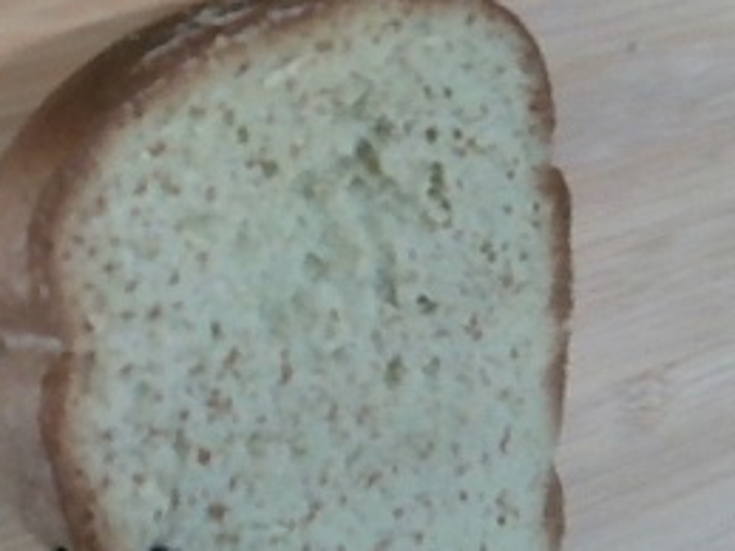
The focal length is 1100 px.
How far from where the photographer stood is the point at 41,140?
13.8 cm

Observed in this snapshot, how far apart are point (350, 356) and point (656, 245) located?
0.107m

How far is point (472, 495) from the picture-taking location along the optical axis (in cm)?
18.0

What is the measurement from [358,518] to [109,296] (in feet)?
0.179

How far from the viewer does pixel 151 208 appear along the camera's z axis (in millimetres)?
136

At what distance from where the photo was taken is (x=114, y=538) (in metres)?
0.142

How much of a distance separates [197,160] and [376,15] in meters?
0.033

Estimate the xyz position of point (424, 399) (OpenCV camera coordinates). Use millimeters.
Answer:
(8, 18, 170)

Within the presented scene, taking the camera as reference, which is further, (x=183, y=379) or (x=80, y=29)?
(x=80, y=29)

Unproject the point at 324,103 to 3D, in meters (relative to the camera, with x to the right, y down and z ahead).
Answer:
(-0.006, -0.023, 0.149)

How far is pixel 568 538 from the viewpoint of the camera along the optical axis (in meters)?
0.275

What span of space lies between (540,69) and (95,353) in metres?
0.082

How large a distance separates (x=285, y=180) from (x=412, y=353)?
0.036 metres

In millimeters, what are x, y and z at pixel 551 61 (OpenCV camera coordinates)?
(34, -40, 211)

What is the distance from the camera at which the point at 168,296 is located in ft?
0.460

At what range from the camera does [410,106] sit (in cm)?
15.7

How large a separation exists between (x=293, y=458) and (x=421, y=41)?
6.1 centimetres

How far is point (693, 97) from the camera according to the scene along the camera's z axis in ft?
0.758

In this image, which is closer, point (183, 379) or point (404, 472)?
point (183, 379)

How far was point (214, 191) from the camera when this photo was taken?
0.141m

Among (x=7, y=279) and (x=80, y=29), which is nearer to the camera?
(x=7, y=279)
